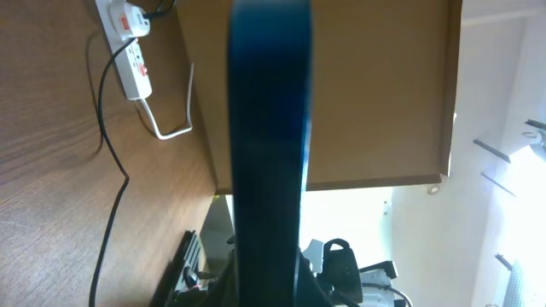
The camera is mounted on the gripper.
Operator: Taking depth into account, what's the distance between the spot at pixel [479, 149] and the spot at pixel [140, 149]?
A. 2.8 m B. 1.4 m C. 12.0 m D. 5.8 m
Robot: A.
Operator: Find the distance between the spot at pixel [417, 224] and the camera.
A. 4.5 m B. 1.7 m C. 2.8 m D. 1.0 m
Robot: C.
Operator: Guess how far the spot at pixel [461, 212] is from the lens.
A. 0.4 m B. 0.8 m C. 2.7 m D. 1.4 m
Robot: C.
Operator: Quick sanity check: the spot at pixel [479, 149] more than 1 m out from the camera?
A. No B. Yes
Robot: B.
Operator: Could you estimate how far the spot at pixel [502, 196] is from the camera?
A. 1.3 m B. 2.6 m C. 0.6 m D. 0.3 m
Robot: B.
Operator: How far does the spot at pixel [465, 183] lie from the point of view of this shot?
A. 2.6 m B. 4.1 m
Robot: A.
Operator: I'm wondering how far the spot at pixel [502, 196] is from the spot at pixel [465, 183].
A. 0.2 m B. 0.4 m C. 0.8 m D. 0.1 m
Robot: B.
